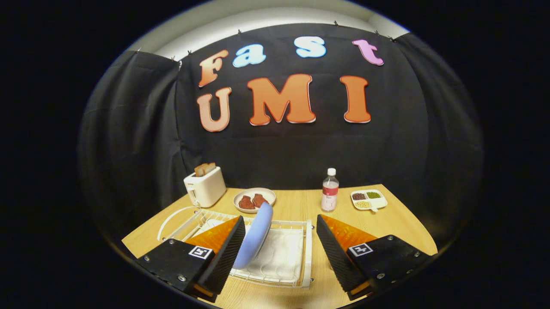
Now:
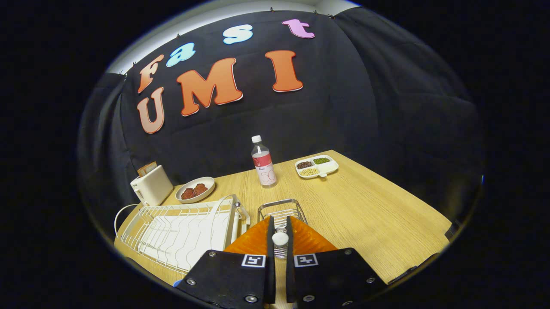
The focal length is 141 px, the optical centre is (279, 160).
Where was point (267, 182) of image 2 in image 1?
[328, 208]
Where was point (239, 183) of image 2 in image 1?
[299, 201]
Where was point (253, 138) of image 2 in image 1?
[329, 170]
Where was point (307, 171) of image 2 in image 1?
[361, 203]
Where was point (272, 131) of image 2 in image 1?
[334, 158]
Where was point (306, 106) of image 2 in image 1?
[370, 139]
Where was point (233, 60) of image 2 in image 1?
[309, 78]
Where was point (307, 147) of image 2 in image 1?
[360, 177]
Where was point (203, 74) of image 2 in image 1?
[277, 86]
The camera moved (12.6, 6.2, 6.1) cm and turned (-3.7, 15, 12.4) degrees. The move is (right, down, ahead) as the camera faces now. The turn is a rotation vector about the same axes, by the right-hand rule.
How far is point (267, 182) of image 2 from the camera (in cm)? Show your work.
Same point in image 1: (328, 208)
Lens distortion: too large to triangulate
Depth ≈ 45.4 cm
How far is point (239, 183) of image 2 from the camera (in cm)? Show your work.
Same point in image 1: (299, 201)
Lens distortion: too large to triangulate
Depth ≈ 53.5 cm
